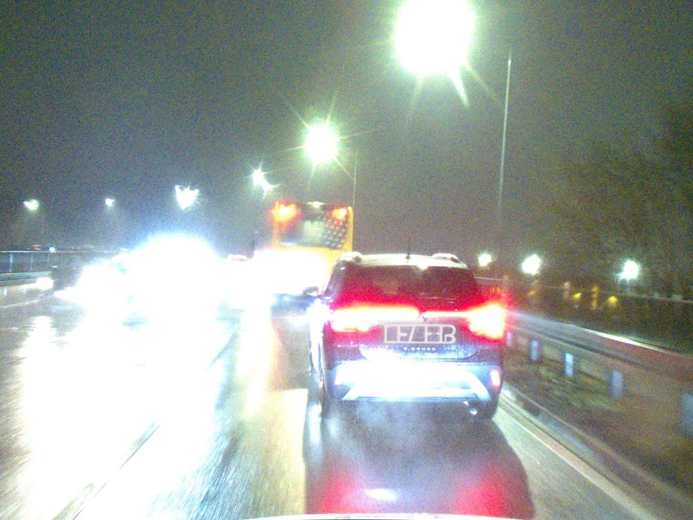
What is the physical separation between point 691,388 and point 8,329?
12221mm

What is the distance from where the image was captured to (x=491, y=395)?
5.62 m

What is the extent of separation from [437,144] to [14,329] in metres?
10.8

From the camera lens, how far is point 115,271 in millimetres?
18263

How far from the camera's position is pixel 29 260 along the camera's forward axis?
2896 centimetres

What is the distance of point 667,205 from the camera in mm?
20649

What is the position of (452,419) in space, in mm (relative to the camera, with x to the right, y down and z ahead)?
(924, 1324, 6105)

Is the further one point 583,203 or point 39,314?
point 583,203

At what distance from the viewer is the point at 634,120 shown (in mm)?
19191

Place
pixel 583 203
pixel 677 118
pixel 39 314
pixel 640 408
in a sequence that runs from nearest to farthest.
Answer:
1. pixel 640 408
2. pixel 39 314
3. pixel 677 118
4. pixel 583 203

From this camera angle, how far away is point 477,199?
584cm

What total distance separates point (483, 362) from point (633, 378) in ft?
7.01

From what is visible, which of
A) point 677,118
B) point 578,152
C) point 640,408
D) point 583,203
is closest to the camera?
point 640,408

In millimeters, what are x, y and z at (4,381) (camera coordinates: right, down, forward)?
(-4000, 1352, 8218)

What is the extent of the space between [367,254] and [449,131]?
3.97 ft

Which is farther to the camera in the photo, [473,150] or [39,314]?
[39,314]

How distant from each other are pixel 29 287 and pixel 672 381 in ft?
65.2

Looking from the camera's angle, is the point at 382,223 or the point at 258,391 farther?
the point at 258,391

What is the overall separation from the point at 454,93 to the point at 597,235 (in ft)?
60.7

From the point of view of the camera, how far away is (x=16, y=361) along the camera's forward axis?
32.5ft

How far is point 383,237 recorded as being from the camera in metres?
5.84

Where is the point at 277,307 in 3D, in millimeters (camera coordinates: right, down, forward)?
(-2055, 1339, 20923)

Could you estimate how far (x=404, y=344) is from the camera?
570cm
